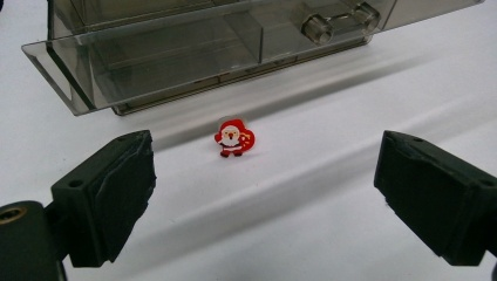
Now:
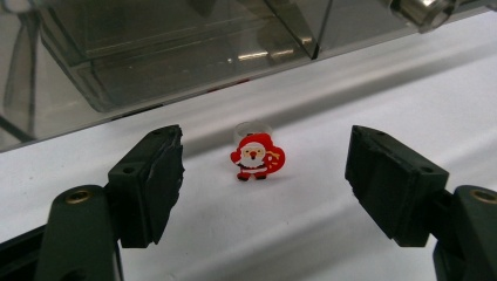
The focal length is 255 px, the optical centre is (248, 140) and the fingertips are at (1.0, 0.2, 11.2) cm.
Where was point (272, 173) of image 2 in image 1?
[247, 151]
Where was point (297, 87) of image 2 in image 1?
[268, 90]
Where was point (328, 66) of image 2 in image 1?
[293, 75]
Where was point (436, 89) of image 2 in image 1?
[375, 90]
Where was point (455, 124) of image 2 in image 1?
[387, 115]
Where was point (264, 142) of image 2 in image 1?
[238, 125]
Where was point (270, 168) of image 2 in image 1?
[244, 146]
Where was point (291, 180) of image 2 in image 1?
[261, 156]
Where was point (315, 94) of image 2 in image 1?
[282, 95]
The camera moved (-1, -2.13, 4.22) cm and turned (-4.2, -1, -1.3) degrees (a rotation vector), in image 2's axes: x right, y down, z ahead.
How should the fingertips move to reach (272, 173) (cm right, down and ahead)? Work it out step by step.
Same point in image 1: (247, 151)
Lens distortion: small
Corrected for the turn = (247, 151) rotated by (4.2, 1, 1.3) degrees = (251, 132)
Shift in y = 132 - 173 = -41 px
Pixels from centre = 132 - 140 = -8 px
Depth = (focal length * move down - pixels from centre * move ahead) / shift = (255 * (-2.13) - (-8) * 4.22) / (-41) = (-543.15 - (-33.76)) / (-41) = -509.39 / (-41) = 12.4 cm
Right of the camera = (x - centre x) * depth / focal length = (272 - 248) * 12.4 / 255 = 1.2 cm
Down from the camera = (y - centre y) * depth / focal length = (173 - 140) * 12.4 / 255 = 1.6 cm
From the fingertips = (right, down, depth) - fingertips = (1.2, 1.6, 12.4) - (1.0, 0.2, 11.2) = (0.2, 1.4, 1.2) cm
Would the fingertips close on that exact spot? maybe
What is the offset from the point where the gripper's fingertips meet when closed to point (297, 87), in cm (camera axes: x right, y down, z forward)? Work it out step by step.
Same point in image 1: (268, 90)
Lens distortion: small
Corrected for the turn = (268, 90) rotated by (4.2, 1, 1.3) degrees = (274, 71)
Shift in x = 274 - 297 = -23 px
Pixels from centre = 274 - 248 = 26 px
Depth = (focal length * move right - pixels from centre * move ahead) / shift = (255 * (-1) - 26 * 4.22) / (-23) = (-255 - 109.72) / (-23) = -364.72 / (-23) = 15.9 cm
Right of the camera = (x - centre x) * depth / focal length = (297 - 248) * 15.9 / 255 = 3.1 cm
Down from the camera = (y - centre y) * depth / focal length = (87 - 140) * 15.9 / 255 = -3.3 cm
From the fingertips = (right, down, depth) - fingertips = (3.1, -3.3, 15.9) - (1.0, 0.2, 11.2) = (2.1, -3.5, 4.7) cm
Would the fingertips close on that exact spot? no
